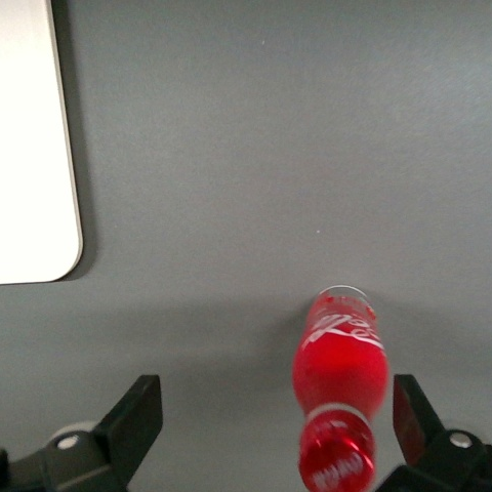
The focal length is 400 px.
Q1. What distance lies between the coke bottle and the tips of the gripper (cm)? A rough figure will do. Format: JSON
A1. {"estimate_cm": 4}

